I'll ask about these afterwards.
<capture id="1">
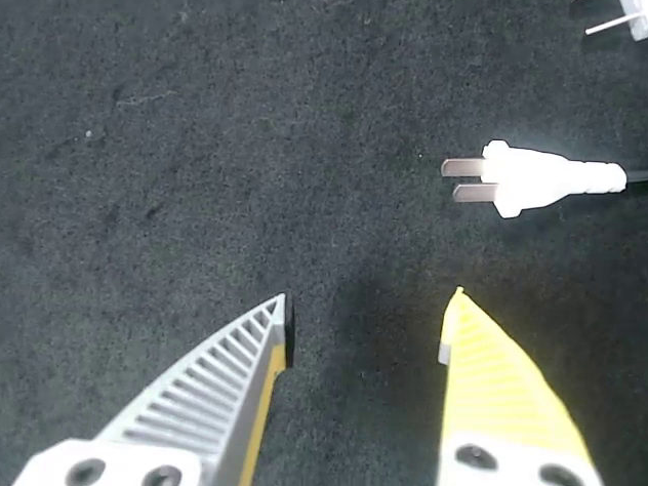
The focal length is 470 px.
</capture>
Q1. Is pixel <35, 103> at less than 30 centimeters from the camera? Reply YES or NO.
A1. YES.

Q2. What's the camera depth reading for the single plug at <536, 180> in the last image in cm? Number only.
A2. 13.6

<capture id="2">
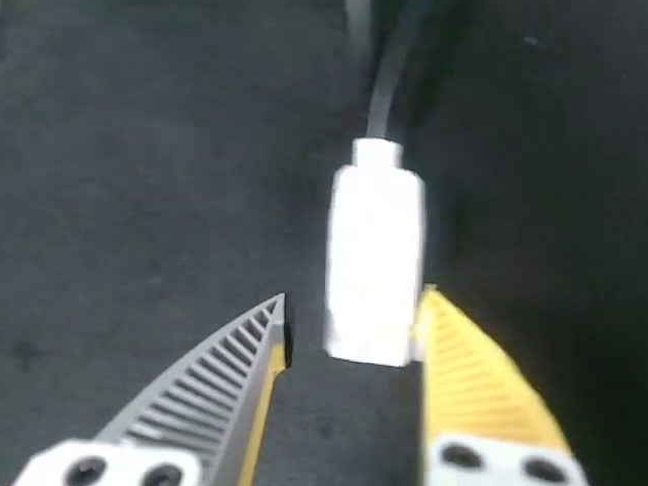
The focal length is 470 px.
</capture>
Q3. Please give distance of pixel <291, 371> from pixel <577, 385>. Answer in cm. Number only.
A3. 8.8

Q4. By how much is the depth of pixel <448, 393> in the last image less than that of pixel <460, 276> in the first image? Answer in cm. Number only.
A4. 5.4

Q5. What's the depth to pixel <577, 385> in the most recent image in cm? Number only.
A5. 14.4

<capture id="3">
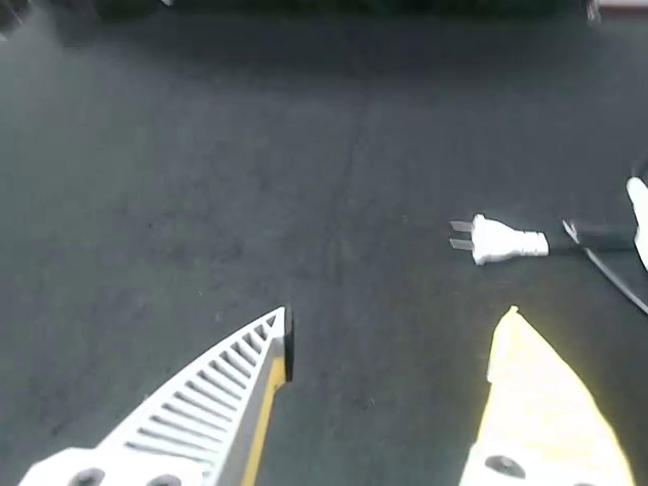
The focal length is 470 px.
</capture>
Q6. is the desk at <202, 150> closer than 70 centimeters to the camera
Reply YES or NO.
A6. YES.

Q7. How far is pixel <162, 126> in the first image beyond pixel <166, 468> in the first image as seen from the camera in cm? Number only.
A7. 8.8

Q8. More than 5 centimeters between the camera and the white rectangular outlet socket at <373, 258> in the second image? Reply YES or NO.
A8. YES.

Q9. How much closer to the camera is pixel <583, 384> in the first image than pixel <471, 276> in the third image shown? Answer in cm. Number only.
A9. 10.0

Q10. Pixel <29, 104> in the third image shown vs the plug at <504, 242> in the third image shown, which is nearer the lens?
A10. plug at <504, 242> in the third image shown

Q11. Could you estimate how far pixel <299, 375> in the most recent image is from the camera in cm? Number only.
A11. 22.7

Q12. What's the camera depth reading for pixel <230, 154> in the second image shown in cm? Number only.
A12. 14.3

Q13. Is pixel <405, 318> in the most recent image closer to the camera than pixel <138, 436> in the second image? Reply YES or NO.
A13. NO.

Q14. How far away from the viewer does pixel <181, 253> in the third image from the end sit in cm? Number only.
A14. 15.5

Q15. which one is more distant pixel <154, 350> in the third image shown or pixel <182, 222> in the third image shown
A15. pixel <182, 222> in the third image shown

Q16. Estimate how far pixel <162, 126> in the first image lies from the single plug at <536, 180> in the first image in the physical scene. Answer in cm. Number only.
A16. 12.0

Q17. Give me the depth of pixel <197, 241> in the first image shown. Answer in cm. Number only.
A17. 15.5

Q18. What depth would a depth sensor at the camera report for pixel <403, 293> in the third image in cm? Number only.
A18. 24.3

